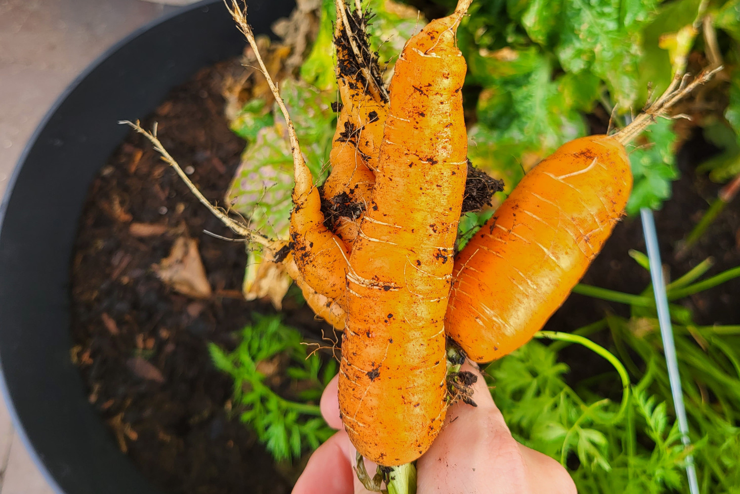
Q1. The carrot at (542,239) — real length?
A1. 3.9 in.

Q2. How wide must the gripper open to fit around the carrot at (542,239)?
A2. 1.1 in.

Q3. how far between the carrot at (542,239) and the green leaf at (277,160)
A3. 3.8 in.

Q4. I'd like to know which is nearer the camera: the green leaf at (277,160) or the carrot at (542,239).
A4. The carrot.

